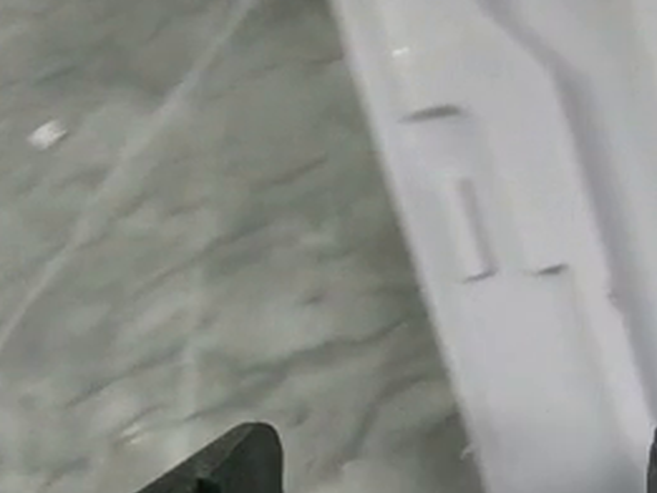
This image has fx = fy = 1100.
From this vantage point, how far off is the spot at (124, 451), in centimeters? About 18.8 centimeters.
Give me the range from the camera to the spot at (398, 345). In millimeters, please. 180 millimeters, roughly.
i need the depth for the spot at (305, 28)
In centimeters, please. I'd estimate 17.9 centimeters.
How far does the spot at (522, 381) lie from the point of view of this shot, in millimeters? 176 millimeters from the camera.
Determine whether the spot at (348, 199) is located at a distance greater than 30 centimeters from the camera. no
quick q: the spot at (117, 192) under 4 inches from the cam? no
